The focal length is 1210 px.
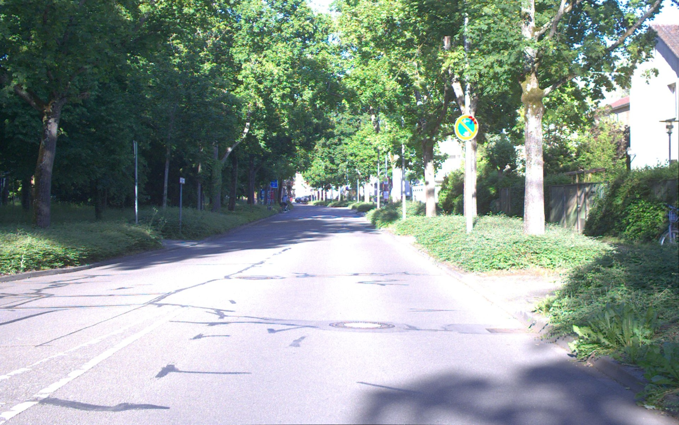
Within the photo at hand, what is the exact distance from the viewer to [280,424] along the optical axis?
8138 mm

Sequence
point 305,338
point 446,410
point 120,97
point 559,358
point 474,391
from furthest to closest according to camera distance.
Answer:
point 120,97
point 305,338
point 559,358
point 474,391
point 446,410

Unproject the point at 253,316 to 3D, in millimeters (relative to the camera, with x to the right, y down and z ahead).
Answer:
(-1041, 1336, 15108)

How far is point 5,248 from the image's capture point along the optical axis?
81.0 feet

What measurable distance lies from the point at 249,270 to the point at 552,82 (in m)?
7.35

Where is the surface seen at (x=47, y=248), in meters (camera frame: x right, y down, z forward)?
(-6.17, 0.84, 25.79)

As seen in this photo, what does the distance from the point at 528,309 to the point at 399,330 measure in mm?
3425

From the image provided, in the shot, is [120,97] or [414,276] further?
[120,97]

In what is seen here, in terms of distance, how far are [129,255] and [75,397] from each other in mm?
22294

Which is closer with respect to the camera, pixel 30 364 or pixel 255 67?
pixel 30 364

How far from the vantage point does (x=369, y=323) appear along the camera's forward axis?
569 inches

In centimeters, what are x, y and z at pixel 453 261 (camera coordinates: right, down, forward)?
(257, 118, 2681)

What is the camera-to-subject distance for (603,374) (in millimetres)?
10843

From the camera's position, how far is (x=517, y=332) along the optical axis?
563 inches

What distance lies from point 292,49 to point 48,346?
180 ft

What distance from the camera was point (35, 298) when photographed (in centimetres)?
1859

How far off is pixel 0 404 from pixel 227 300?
28.1 ft

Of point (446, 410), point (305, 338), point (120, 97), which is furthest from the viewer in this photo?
point (120, 97)

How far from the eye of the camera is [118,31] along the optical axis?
109 feet

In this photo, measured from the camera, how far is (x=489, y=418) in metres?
8.43

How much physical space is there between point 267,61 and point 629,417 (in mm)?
60779

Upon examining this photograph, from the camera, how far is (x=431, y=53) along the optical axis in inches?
1560

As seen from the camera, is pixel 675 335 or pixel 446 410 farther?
pixel 675 335
